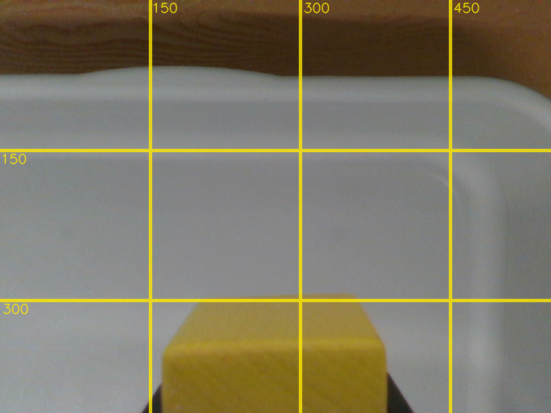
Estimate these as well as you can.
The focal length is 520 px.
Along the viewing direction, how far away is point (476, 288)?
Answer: Looks like 488 mm.
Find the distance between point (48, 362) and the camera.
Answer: Roughly 490 mm from the viewpoint.
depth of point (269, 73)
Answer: About 484 mm.
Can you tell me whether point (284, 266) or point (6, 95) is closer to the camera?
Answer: That would be point (6, 95).
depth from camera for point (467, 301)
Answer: It's roughly 490 mm from the lens.
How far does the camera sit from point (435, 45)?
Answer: It's 482 mm away.
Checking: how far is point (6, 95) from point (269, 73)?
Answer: Just about 221 mm.
